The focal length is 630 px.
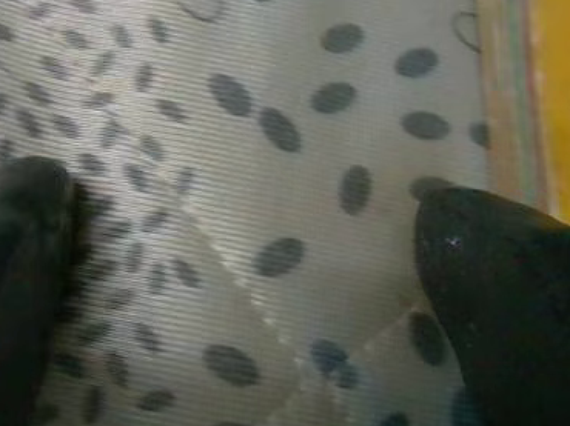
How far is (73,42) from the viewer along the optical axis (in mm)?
102

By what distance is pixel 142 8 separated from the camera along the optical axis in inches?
4.08

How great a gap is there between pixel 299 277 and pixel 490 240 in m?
0.029

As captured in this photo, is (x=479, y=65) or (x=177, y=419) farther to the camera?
(x=479, y=65)

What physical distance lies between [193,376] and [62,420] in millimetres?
19

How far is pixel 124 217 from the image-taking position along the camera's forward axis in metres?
0.097

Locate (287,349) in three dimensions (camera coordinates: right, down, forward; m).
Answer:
(0.000, 0.020, 0.097)

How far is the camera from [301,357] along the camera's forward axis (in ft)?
0.318

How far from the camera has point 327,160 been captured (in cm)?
10.7

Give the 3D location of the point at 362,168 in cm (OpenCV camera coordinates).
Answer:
(1.3, -0.8, 10.8)

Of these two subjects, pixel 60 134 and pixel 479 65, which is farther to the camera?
pixel 479 65

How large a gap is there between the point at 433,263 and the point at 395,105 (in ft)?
0.103

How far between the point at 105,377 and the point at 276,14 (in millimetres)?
66

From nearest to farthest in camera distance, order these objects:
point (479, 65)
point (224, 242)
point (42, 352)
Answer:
point (42, 352), point (224, 242), point (479, 65)

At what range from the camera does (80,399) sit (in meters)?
0.089

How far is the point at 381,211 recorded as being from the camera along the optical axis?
0.108 metres

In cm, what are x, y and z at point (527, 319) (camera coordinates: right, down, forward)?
(2.7, 1.2, 7.6)

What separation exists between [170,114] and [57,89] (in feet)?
0.064

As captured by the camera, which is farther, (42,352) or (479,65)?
(479,65)

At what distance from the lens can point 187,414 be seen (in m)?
0.090

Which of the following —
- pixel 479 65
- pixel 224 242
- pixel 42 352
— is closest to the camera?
pixel 42 352

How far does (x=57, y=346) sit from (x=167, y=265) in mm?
20

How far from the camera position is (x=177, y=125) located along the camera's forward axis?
10.0 centimetres
